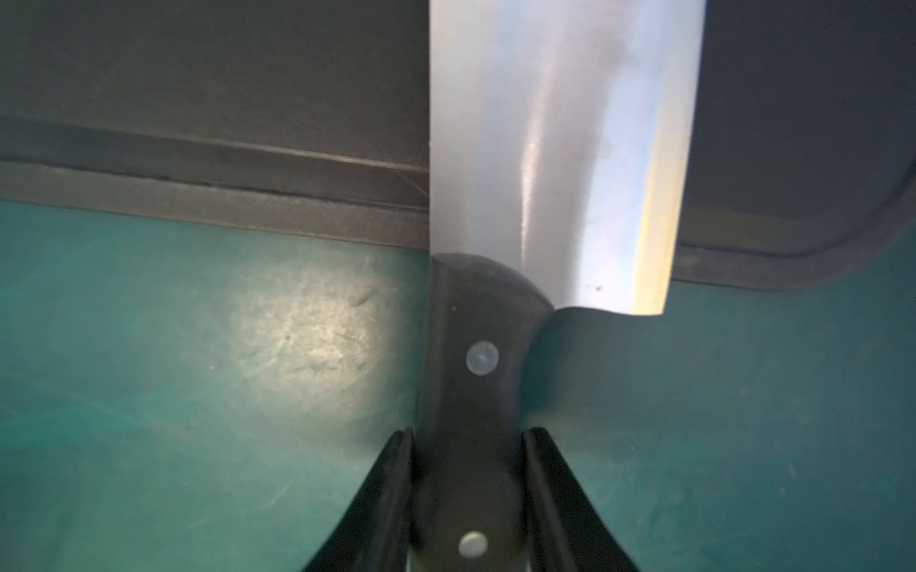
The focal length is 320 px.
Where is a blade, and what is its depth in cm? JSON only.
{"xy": [564, 82], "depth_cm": 7.5}
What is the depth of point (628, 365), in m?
0.104
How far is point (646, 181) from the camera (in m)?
0.082
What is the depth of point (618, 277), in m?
0.085
